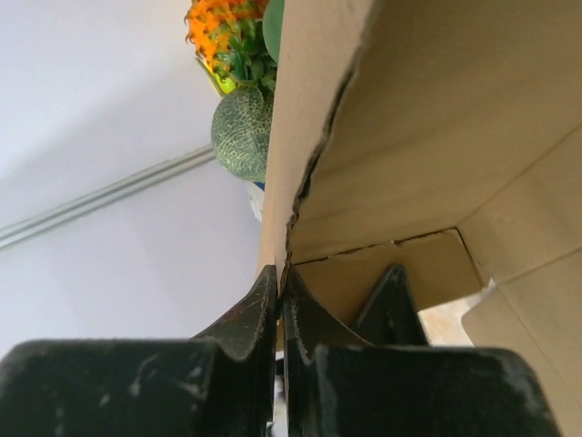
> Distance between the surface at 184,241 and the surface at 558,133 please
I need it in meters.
0.72m
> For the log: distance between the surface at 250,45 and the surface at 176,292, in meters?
0.56m
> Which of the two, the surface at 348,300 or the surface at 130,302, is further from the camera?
the surface at 130,302
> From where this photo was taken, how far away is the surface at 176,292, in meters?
0.76m
